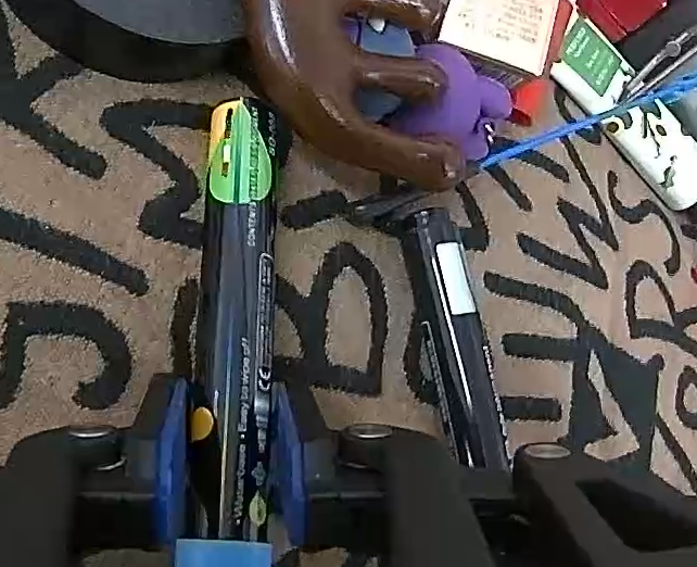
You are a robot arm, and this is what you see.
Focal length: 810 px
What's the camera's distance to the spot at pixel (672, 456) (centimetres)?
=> Approx. 24.3 centimeters.
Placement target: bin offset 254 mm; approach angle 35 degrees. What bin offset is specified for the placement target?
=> The specified bin offset is 254 mm.
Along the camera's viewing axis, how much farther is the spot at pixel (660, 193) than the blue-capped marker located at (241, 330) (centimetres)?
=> Approx. 13.1 centimeters.
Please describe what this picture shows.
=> A gripper with blue pads is positioned around a black marker on a tan surface with black lettering, with another black cylindrical object, a brown object with finger-like prongs, a purple item and various other articles nearby.
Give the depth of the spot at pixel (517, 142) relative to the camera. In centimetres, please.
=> Approx. 23.9 centimeters.
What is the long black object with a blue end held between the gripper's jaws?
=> A marker pen.
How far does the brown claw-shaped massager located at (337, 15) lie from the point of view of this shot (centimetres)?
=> Approx. 17.5 centimeters.
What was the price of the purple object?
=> The photo cannot show that.
